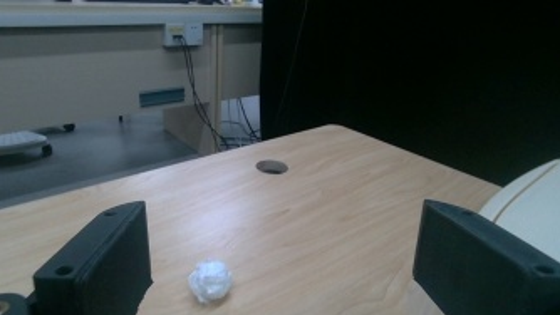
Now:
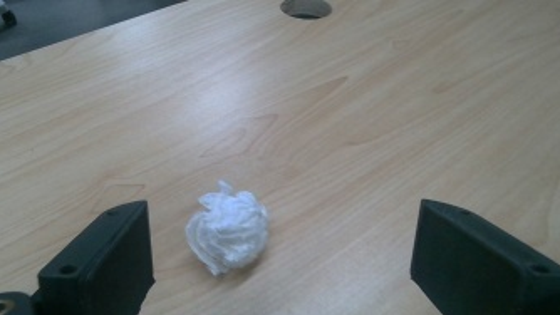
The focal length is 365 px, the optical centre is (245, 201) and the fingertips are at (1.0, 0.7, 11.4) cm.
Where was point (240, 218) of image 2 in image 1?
[216, 272]
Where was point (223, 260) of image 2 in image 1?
[206, 294]
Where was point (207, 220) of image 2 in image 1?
[199, 273]
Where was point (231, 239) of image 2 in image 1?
[211, 281]
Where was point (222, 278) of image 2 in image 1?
[204, 306]
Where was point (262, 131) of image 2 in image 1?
[235, 236]
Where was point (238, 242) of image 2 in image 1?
[214, 283]
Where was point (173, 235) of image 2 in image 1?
[179, 285]
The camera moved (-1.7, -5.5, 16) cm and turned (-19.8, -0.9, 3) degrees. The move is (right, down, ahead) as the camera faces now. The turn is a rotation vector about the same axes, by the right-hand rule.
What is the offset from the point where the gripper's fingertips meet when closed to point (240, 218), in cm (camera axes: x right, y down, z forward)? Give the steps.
In image 1: (216, 272)
Lens distortion: small
With the camera's turn undone = (216, 272) rotated by (19.8, 0.9, -3) degrees = (222, 146)
Shift in y = 146 - 218 = -72 px
Pixels from centre = 146 - 201 = -55 px
Depth = (focal length * move down - pixels from centre * move ahead) / shift = (365 * (-5.5) - (-55) * 16) / (-72) = (-2007.5 - (-880)) / (-72) = -1127.5 / (-72) = 15.7 cm
Right of the camera = (x - centre x) * depth / focal length = (240 - 245) * 15.7 / 365 = -0.2 cm
Down from the camera = (y - centre y) * depth / focal length = (218 - 201) * 15.7 / 365 = 0.7 cm
From the fingertips = (right, down, depth) - fingertips = (-0.2, 0.7, 15.7) - (1.0, 0.7, 11.4) = (-1.2, 0.0, 4.3) cm
Between the fingers? no
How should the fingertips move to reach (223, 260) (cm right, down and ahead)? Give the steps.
In image 1: (206, 294)
Lens distortion: small
With the camera's turn undone = (206, 294) rotated by (19.8, 0.9, -3) degrees = (214, 168)
Shift in y = 168 - 260 = -92 px
Pixels from centre = 168 - 201 = -33 px
Depth = (focal length * move down - pixels from centre * move ahead) / shift = (365 * (-5.5) - (-33) * 16) / (-92) = (-2007.5 - (-528)) / (-92) = -1479.5 / (-92) = 16.1 cm
Right of the camera = (x - centre x) * depth / focal length = (223 - 245) * 16.1 / 365 = -1.0 cm
Down from the camera = (y - centre y) * depth / focal length = (260 - 201) * 16.1 / 365 = 2.6 cm
From the fingertips = (right, down, depth) - fingertips = (-1.0, 2.6, 16.1) - (1.0, 0.7, 11.4) = (-2.0, 1.9, 4.7) cm
Between the fingers? no
